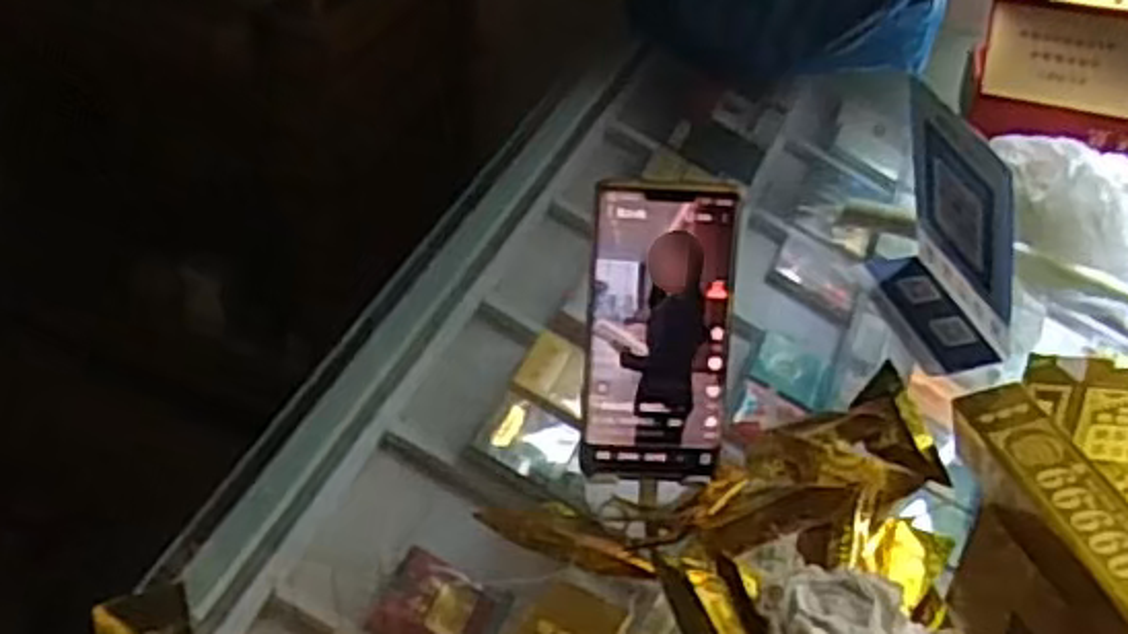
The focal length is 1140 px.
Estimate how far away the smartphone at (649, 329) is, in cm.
57.9
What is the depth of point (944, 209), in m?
0.700
